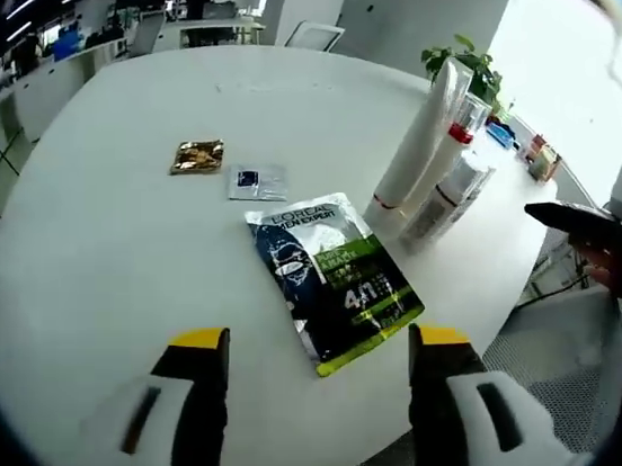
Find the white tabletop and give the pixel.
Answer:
(97, 231)

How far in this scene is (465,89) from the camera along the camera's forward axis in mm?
148

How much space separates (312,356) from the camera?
163mm

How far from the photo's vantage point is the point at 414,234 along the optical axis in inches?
9.07

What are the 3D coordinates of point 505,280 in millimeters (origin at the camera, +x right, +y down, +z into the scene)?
(283, 76, 257)

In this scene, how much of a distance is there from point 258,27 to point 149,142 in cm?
238.6

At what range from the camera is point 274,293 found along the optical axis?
189 mm

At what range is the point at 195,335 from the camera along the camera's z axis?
0.09 m

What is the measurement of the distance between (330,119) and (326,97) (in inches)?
4.93

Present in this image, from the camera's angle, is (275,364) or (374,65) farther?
(374,65)

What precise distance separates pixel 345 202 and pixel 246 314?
166mm

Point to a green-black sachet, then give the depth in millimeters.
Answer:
(334, 279), 204 millimeters

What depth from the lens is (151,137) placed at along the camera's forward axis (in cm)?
27.1

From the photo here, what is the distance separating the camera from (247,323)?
0.554 feet

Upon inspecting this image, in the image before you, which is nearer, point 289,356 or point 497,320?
point 289,356

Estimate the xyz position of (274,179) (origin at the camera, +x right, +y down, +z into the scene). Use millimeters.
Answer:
(-43, -62, 269)

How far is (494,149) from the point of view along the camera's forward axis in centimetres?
67.5

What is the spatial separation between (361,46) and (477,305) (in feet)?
11.65

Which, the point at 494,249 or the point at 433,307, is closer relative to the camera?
the point at 433,307
